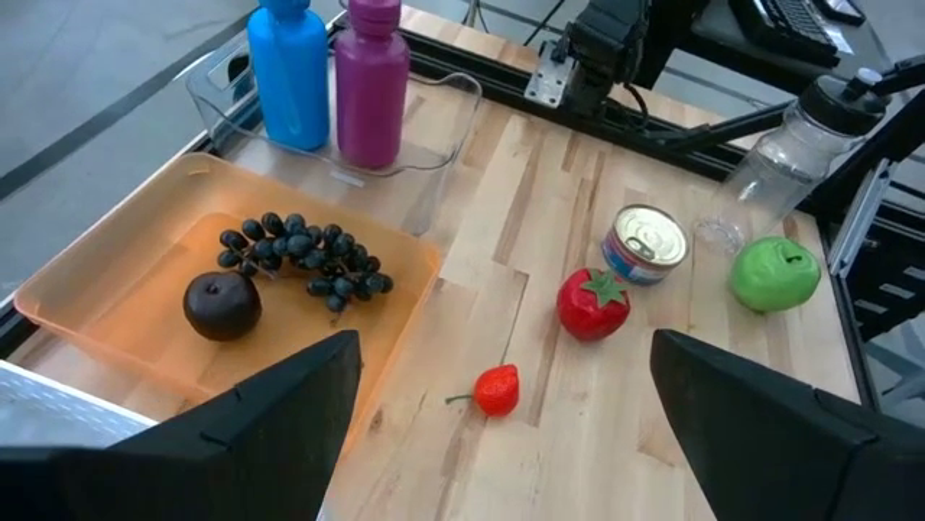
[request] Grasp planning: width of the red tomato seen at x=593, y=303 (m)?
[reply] 0.067 m
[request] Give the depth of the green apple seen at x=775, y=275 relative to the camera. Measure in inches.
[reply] 18.8 in
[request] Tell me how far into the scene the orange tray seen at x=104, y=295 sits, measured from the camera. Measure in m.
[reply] 0.385 m
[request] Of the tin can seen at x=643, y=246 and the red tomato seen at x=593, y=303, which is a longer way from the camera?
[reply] the tin can
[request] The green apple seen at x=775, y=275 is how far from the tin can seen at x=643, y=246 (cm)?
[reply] 13.5 cm
